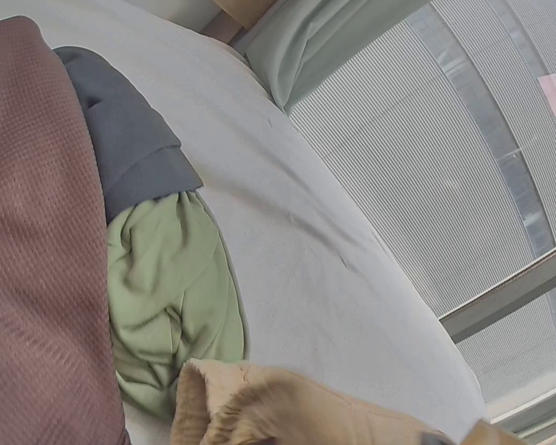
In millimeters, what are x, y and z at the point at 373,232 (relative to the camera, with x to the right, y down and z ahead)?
(350, 29, 989)

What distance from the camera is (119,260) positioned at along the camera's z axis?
13.6 centimetres

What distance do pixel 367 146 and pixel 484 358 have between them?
4.340 feet

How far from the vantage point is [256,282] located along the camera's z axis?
24.8 centimetres

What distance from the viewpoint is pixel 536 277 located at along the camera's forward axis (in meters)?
0.914

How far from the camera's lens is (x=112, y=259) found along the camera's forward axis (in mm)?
132

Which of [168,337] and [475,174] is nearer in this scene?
[168,337]

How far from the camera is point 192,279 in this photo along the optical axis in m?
0.153

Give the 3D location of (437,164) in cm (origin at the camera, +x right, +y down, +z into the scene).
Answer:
(63.5, -26.9, 103.6)

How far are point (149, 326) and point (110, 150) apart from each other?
9.8 cm

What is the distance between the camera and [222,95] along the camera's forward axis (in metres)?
0.508

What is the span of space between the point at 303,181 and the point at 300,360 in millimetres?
407

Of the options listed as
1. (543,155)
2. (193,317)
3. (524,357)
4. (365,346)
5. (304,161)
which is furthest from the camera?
(524,357)

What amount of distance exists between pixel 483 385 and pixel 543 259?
903 millimetres

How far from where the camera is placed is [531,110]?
842mm

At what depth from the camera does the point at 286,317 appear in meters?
0.245

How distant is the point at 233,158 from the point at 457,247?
114.3 cm

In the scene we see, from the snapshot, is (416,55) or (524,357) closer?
(416,55)

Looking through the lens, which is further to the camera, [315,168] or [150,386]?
[315,168]

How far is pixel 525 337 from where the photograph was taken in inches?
41.55

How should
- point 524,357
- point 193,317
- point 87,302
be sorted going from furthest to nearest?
point 524,357, point 193,317, point 87,302

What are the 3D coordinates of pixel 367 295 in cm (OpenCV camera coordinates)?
(16.0, 12.8, 46.8)

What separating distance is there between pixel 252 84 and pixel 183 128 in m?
0.568
